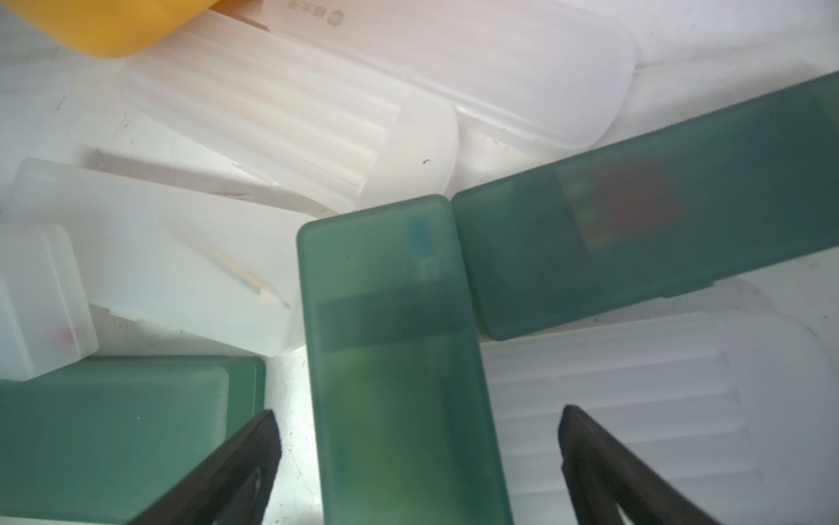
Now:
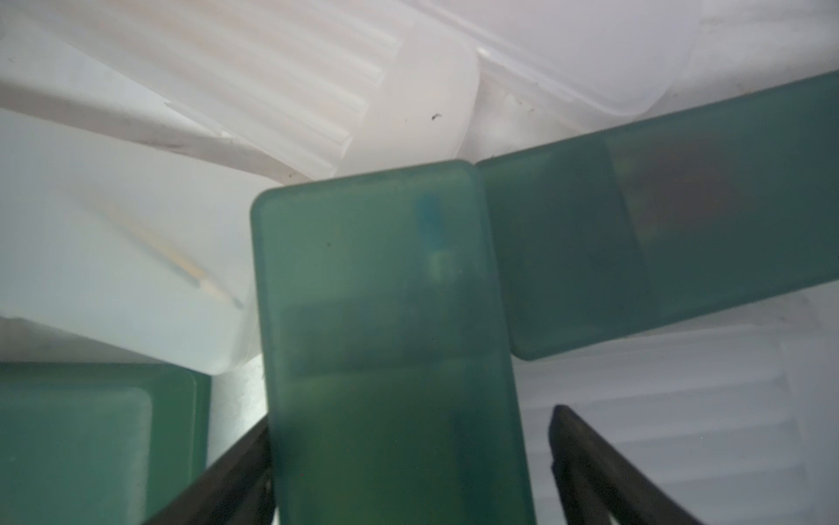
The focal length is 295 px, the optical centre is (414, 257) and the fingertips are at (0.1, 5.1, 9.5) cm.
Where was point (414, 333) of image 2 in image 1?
[404, 316]
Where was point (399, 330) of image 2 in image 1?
[393, 314]
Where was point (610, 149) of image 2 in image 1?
[560, 177]
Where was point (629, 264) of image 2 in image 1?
[578, 265]
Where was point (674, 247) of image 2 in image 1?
[615, 249]
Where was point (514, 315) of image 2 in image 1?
[488, 307]
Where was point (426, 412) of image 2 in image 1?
[413, 371]
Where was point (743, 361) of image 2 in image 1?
[690, 341]
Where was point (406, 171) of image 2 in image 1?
[399, 204]
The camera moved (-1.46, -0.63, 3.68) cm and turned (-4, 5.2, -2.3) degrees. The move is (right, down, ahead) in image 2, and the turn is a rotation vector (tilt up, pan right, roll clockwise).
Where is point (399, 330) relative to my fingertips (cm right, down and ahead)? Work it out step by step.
Same point in image 1: (393, 314)
Lens distortion: small
Corrected for the turn = (393, 314) rotated by (4, -5.2, 2.3) degrees = (364, 292)
Parallax in y = 292 − 330 = -38 px
Pixels from centre = 292 − 257 = 35 px
Depth = (focal length × move down − pixels from centre × move ahead) / parallax = (295 × (-0.63) − 35 × 3.68) / (-38) = (-185.85 − 128.8) / (-38) = -314.65 / (-38) = 8.3 cm
Right of the camera ≈ -0.4 cm
Down from the camera ≈ 1.9 cm
Offset = (right, down, depth) − fingertips = (-0.4, 1.9, 8.3) − (0.1, 5.1, 9.5) = (-0.5, -3.2, -1.2) cm
Between the fingers? no
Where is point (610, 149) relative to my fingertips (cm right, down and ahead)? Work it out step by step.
Same point in image 1: (560, 177)
Lens distortion: small
Corrected for the turn = (560, 177) rotated by (4, -5.2, 2.3) degrees = (534, 163)
Parallax in x = 534 − 610 = -76 px
Pixels from centre = 534 − 414 = 120 px
Depth = (focal length × move right − pixels from centre × move ahead) / parallax = (295 × (-1.46) − 120 × 3.68) / (-76) = (-430.7 − 441.6) / (-76) = -872.3 / (-76) = 11.5 cm
Right of the camera ≈ 7.7 cm
Down from the camera ≈ -3.9 cm
Offset = (right, down, depth) − fingertips = (7.7, -3.9, 11.5) − (0.1, 5.1, 9.5) = (7.6, -9.0, 2.0) cm
Between the fingers? no
